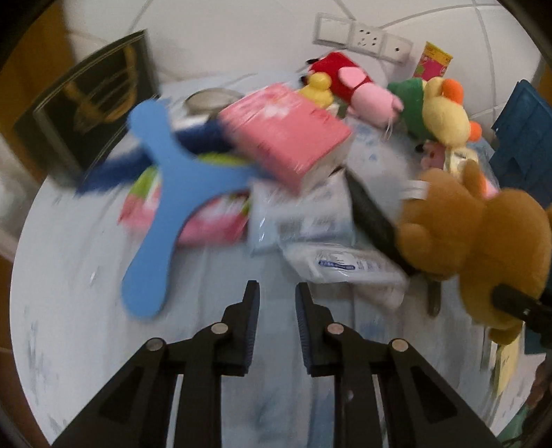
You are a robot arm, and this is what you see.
Input: Measure how much further back the yellow duck at column 318, row 85 is relative to the blue three-armed foam toy at column 161, row 193.
Output: 7.6 centimetres.
Input: Distance of point column 197, row 149 from the lens?
Output: 23.3 centimetres.
Input: camera to point column 173, row 279 distance pls
Output: 19.5 centimetres.
Input: How far into the scene is point column 246, row 385, counting from the camera?
Output: 15.3 centimetres.
Input: Point column 133, row 178 — depth?
Output: 24.0 centimetres.
Input: Is it the case that the pink tissue pack at column 286, row 134 lies farther from the camera than the pink plush at column 367, row 99?
Output: Nope.
Input: Which is at a greater distance from the camera, point column 140, row 190 or point column 335, row 90?
Output: Point column 335, row 90.
Input: Is it point column 200, row 294 or the red plush at column 332, row 68 that's farther from the camera?
Output: The red plush at column 332, row 68.
